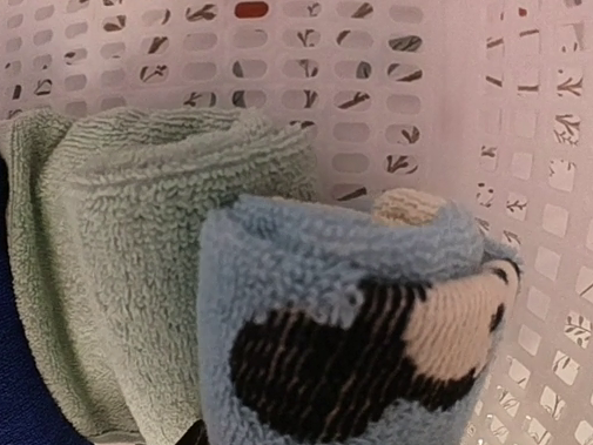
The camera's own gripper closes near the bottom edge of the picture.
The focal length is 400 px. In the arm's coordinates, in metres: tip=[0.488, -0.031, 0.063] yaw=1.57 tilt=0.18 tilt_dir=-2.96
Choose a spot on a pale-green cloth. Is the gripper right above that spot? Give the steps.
Pale-green cloth: pixel (114, 188)
Spot straight below the gripper: (316, 337)
Offset right in the picture: about -0.040 m
Offset up in the picture: about 0.065 m
Picture right, in the arm's axes = (cos(yaw), sin(yaw)) = (cos(1.57), sin(1.57)) = (0.001, 1.000)
Picture up, in the arm's axes = (-sin(yaw), cos(yaw)) = (-1.000, 0.001)
Move = offset right * picture right + offset up * picture up = -0.040 * (0.001, 1.000) + 0.065 * (-1.000, 0.001) = (-0.065, -0.040) m
Target = tip + move = (0.488, -0.031) + (-0.065, -0.040) = (0.423, -0.071) m
Length of the move = sqrt((-0.065)^2 + (-0.040)^2) = 0.076 m
Lined up (within 0.02 m)? 0.076 >= 0.02, so no
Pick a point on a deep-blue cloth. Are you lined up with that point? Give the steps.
Deep-blue cloth: pixel (2, 437)
Spot straight below the gripper: (316, 337)
Offset right in the picture: about -0.103 m
Offset up in the picture: about -0.012 m
Picture right, in the arm's axes = (cos(yaw), sin(yaw)) = (cos(1.57), sin(1.57)) = (0.001, 1.000)
Picture up, in the arm's axes = (-sin(yaw), cos(yaw)) = (-1.000, 0.001)
Move = offset right * picture right + offset up * picture up = -0.103 * (0.001, 1.000) + (-0.012) * (-1.000, 0.001) = (0.012, -0.103) m
Target = tip + move = (0.488, -0.031) + (0.012, -0.103) = (0.500, -0.134) m
Length of the move = sqrt(0.012^2 + (-0.103)^2) = 0.104 m
Lined up (within 0.02 m)? 0.104 >= 0.02, so no
